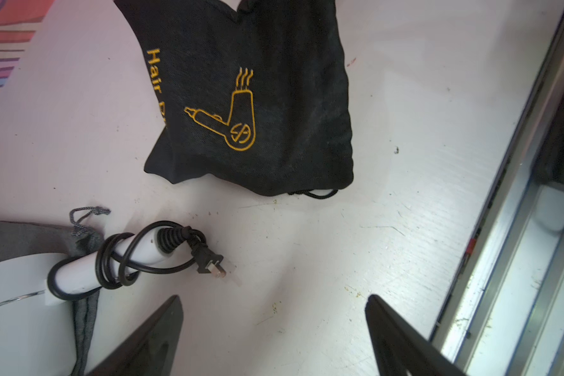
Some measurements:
### What's the lateral misalignment of the black pouch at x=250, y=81 relative to the jaws? Tell me briefly.
2.0 centimeters to the left.

### Which way, up or down in the wrist camera picture, should the jaws move so they point straight at the black pouch? Answer in a sentence.
Nudge it up.

### Ignoring left-right and up-down, how far ahead of the fingers along the gripper's pointing direction is the black pouch? Tell me briefly.
14.4 centimeters forward.

